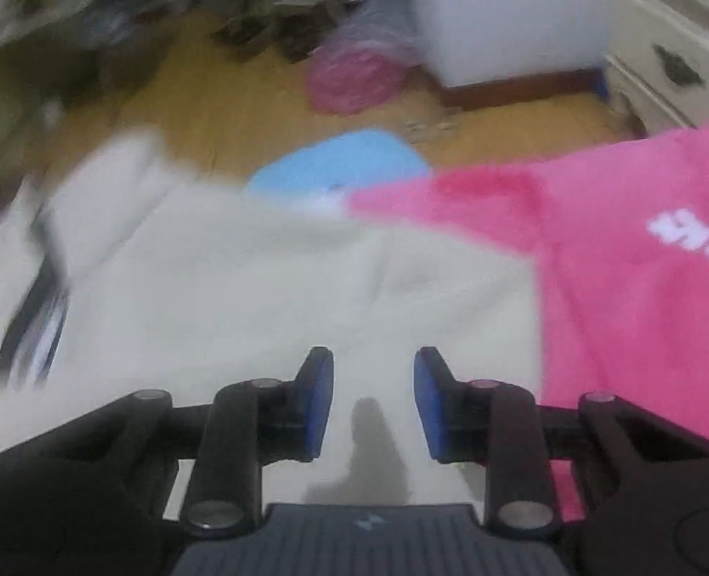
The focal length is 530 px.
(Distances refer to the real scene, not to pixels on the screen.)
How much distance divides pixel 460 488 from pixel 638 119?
42.35 inches

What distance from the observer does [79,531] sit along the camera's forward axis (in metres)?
0.05

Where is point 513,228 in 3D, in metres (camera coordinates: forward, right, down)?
(0.260, 0.081, -0.030)

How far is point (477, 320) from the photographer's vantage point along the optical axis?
0.682ft

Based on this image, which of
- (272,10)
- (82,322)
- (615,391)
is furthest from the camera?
(272,10)

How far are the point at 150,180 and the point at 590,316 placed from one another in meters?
0.23

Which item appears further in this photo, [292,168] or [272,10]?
[272,10]

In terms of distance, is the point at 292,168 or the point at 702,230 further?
the point at 292,168

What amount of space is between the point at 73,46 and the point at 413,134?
1918 millimetres

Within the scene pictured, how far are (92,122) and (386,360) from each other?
190.7cm

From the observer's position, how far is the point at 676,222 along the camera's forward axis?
235mm

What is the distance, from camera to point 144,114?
166.6 centimetres

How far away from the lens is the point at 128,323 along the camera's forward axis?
0.24 meters

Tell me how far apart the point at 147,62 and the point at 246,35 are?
0.59 metres

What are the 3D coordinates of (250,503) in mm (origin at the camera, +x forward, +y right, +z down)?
(62, -13, 27)

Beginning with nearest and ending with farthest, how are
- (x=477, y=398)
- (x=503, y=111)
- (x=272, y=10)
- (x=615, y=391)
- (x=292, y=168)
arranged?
(x=477, y=398) < (x=615, y=391) < (x=292, y=168) < (x=503, y=111) < (x=272, y=10)

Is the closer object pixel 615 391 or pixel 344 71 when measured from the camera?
pixel 615 391

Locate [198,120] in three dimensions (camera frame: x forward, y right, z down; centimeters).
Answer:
(153.1, -48.8, -51.0)

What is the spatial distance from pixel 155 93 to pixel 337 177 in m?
1.38

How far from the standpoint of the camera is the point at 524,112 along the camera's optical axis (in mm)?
1207

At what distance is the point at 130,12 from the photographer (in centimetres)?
248.6

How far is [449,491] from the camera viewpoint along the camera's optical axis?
171 mm

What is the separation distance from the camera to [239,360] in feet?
0.71
